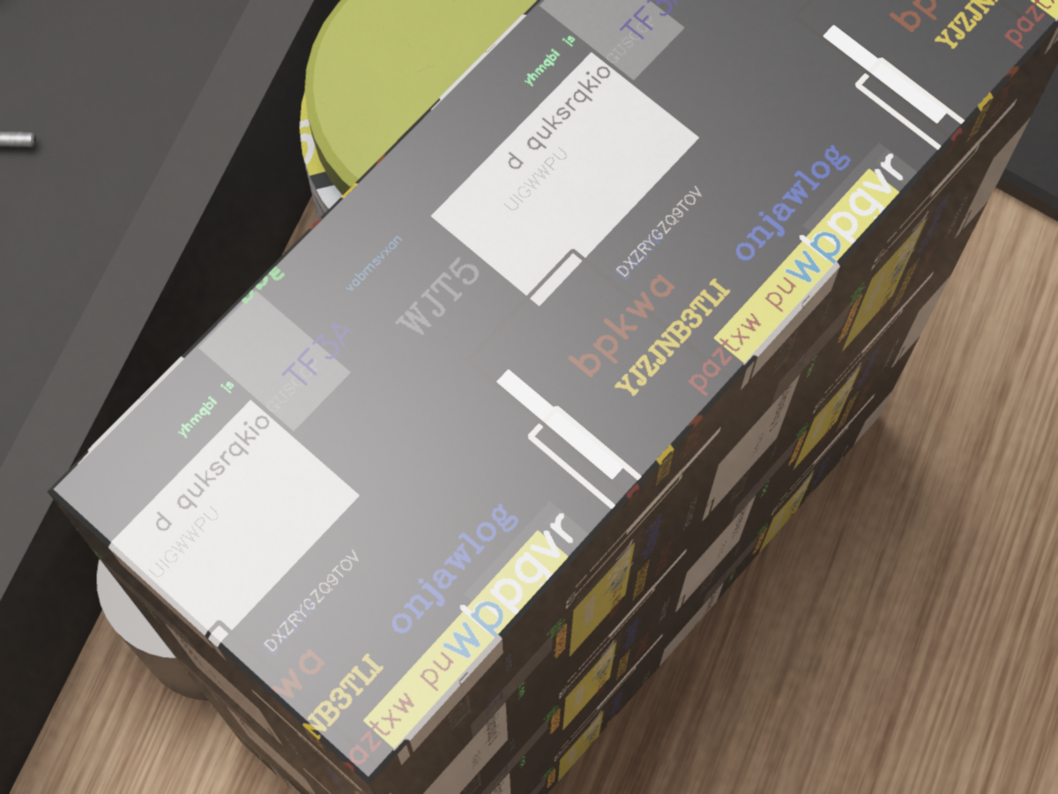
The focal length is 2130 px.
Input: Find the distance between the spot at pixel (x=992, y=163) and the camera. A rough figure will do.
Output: 38 cm
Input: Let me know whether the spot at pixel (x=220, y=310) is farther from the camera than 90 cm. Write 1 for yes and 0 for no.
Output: 0
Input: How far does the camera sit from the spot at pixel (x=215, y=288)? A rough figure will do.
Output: 51 cm
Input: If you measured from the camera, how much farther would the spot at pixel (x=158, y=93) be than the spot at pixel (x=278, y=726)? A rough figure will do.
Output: 23 cm
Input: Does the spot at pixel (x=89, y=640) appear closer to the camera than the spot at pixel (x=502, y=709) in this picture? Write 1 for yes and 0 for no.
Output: 0
